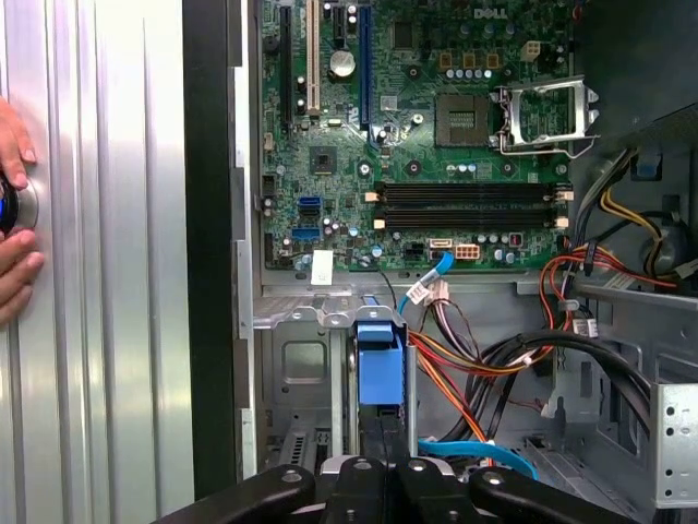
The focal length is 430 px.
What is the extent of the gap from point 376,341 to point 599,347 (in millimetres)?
164

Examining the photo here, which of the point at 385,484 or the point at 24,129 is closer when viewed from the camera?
the point at 385,484

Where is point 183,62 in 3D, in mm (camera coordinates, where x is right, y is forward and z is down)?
(-71, 183, -88)

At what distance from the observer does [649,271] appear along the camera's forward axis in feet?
1.089

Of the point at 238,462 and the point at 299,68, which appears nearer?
the point at 238,462

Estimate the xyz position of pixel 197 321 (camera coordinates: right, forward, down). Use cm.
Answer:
(-6.6, 18.8, 2.3)

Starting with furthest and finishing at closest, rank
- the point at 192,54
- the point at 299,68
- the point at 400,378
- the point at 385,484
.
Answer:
the point at 299,68, the point at 400,378, the point at 192,54, the point at 385,484

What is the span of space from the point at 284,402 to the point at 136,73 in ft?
0.978

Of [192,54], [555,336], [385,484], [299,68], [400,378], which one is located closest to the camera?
[385,484]

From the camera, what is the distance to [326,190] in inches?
13.49

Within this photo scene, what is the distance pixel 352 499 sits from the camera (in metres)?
0.095

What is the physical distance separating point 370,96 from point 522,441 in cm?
31.4

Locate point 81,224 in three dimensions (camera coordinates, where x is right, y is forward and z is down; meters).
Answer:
(-0.223, 0.356, -0.036)

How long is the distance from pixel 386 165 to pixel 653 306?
204mm

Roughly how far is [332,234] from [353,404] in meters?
0.160

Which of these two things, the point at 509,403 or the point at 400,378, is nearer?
the point at 400,378

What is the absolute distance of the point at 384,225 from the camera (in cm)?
32.6

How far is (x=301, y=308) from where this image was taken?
8.06 inches

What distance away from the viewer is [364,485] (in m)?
0.103

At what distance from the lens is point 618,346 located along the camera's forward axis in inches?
11.41

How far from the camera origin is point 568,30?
338 millimetres

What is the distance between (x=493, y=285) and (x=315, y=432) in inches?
7.50

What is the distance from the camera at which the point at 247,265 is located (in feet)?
0.640
